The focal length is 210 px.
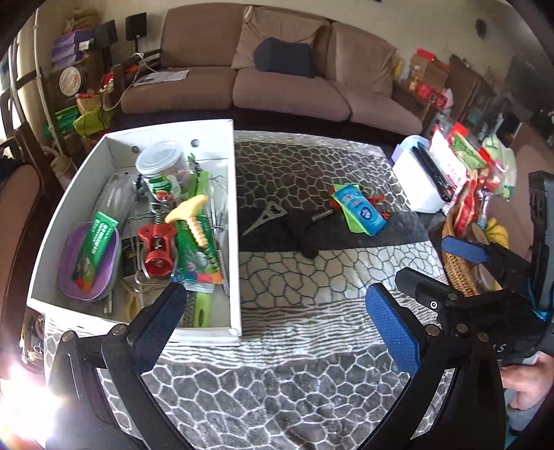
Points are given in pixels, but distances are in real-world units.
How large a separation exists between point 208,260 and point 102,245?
171 millimetres

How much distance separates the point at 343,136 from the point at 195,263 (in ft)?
3.67

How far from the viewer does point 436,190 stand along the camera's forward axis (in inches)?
16.32

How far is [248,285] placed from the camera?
0.31 meters

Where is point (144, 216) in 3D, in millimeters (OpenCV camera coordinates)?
(-223, -11, 316)

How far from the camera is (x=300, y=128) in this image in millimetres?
1044

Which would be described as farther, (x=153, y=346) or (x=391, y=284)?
(x=391, y=284)

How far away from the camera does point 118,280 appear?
252 millimetres

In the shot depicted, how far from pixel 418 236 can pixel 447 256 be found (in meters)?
0.09

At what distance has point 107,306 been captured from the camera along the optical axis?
0.738 ft

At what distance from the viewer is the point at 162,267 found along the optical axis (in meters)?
0.24

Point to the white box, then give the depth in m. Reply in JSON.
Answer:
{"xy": [232, 221], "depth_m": 0.250}

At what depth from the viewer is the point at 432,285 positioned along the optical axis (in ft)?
0.34

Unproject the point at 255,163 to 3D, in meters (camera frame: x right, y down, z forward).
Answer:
(-0.048, -0.141, 0.491)

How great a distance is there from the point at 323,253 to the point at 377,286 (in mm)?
273

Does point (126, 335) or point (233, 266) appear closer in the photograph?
point (126, 335)

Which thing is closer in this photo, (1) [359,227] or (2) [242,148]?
(1) [359,227]

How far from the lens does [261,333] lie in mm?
271
